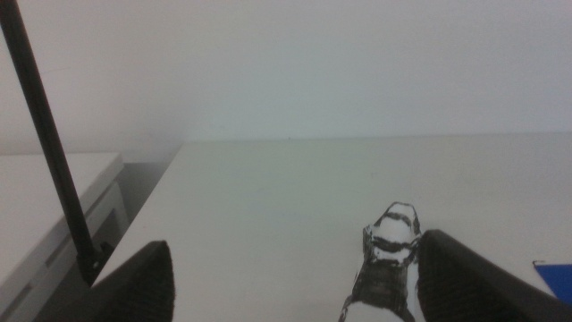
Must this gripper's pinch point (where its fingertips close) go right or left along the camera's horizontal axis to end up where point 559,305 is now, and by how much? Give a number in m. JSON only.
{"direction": "right", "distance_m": 0.047}

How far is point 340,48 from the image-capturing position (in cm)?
58.8

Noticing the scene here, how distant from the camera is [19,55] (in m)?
0.377

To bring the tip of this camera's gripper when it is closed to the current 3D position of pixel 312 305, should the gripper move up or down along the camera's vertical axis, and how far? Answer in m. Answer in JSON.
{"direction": "down", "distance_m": 0.088}

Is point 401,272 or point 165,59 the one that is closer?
point 401,272

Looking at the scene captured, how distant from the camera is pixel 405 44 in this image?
58.2 cm

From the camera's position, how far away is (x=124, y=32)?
0.590 meters

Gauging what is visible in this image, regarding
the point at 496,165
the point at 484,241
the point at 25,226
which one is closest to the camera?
the point at 484,241

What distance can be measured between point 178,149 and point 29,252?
0.296 m

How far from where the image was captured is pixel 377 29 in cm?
57.4

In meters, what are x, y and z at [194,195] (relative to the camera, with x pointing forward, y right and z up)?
(0.506, -0.120, -0.040)

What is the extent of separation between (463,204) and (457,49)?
250 millimetres

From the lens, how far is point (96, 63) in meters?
0.611

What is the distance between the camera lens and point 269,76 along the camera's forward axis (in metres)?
0.612

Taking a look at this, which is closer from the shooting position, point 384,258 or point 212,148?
point 384,258

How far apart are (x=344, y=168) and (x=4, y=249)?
402mm

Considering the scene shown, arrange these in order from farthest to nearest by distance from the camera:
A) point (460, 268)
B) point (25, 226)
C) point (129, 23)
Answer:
point (129, 23) > point (25, 226) > point (460, 268)

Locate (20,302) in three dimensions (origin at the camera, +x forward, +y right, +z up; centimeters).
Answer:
(39.7, -26.6, -13.7)

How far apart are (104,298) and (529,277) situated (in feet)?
1.194

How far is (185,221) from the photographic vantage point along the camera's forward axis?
45.3cm

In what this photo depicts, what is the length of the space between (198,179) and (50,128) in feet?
0.611

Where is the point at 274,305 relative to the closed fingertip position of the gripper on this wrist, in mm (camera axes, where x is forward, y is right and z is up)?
(215, -17, -89)

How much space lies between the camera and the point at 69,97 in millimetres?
636

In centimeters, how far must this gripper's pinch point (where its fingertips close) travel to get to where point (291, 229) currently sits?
31.2

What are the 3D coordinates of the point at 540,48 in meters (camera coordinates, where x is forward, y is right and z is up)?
(0.587, 0.361, 0.165)

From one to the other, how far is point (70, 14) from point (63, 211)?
298mm

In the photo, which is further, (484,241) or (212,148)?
(212,148)
